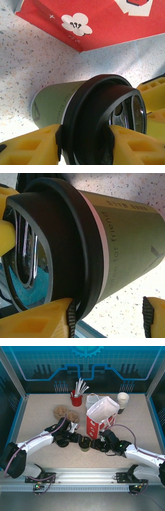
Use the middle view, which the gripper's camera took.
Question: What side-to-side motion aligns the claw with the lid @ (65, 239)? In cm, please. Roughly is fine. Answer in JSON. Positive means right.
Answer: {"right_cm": -2}

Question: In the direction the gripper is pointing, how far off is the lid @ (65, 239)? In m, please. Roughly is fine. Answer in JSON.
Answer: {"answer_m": 0.01}

